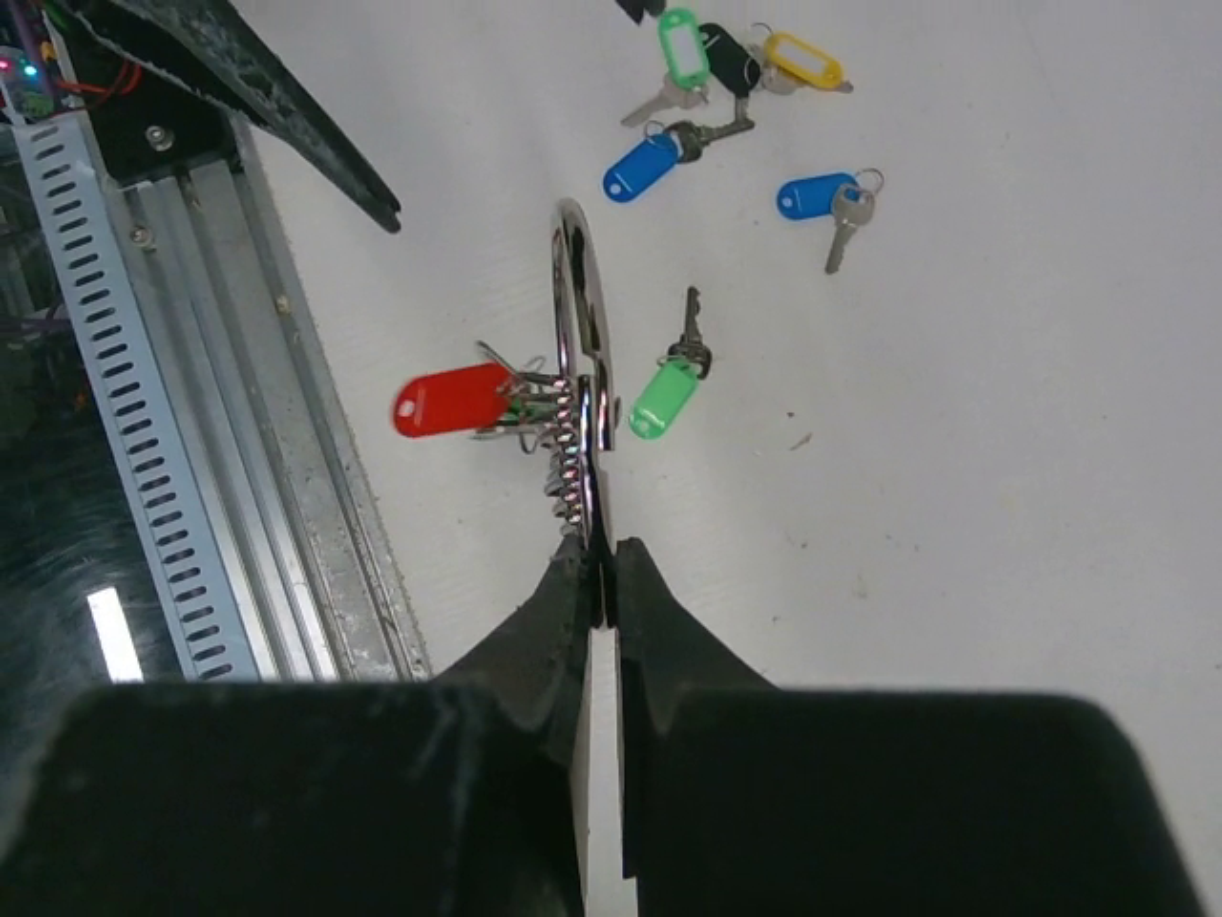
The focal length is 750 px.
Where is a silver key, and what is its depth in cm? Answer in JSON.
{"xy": [854, 201], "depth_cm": 41.9}
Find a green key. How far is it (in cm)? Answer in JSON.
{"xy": [676, 381], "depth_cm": 40.9}
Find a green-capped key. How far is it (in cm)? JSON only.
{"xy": [680, 39], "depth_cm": 42.2}
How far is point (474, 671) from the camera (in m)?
0.083
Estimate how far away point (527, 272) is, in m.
0.416
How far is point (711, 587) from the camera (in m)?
0.407
